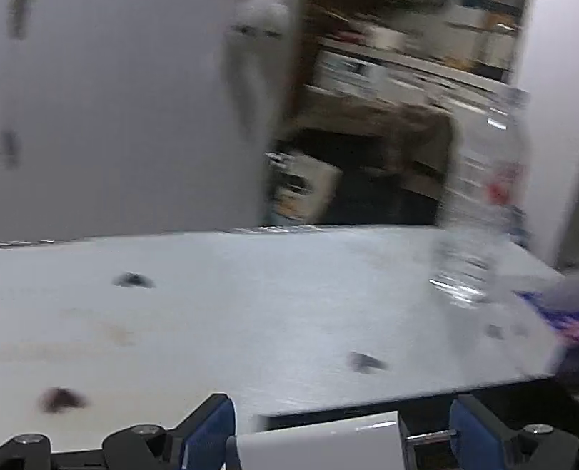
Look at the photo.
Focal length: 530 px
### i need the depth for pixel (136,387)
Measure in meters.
0.342 m

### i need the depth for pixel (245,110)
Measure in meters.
1.128 m

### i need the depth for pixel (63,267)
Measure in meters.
0.474 m

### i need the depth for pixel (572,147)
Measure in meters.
1.564 m

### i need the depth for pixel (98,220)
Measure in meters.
1.081 m

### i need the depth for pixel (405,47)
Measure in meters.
2.640 m

